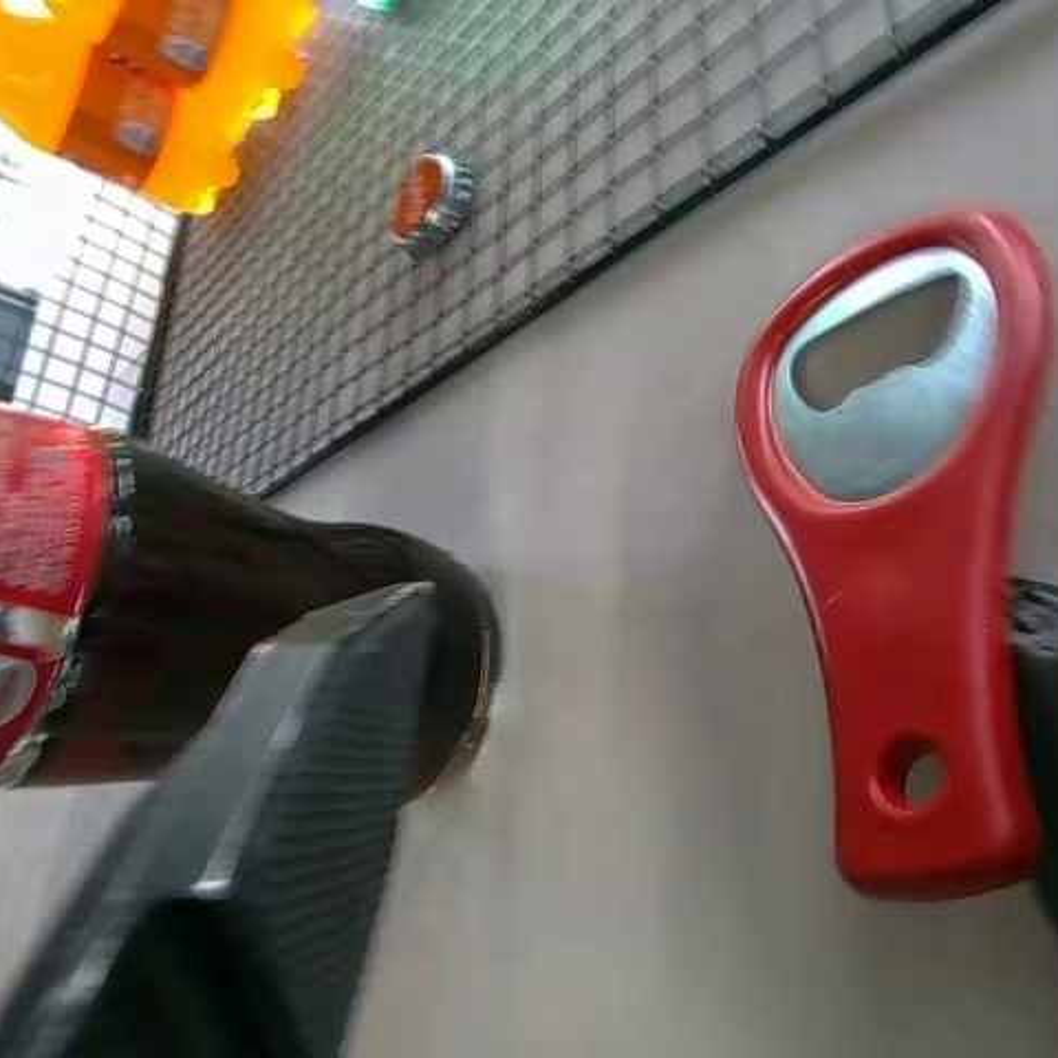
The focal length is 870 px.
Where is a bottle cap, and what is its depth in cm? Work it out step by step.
Position in the image: (430, 199)
Endpoints: (405, 252), (460, 160)
Apparent size = sqrt((460 - 405)^2 + (252 - 160)^2) = 107 px
True size: about 2.8 cm
Distance from the camera = focal length * true size / apparent size = 870 * 2.8 / 107 = 22.8 cm
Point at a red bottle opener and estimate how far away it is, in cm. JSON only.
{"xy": [895, 552], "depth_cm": 9.5}
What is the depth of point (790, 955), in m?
0.109
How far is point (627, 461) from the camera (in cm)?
15.9
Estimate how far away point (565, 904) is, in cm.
14.4
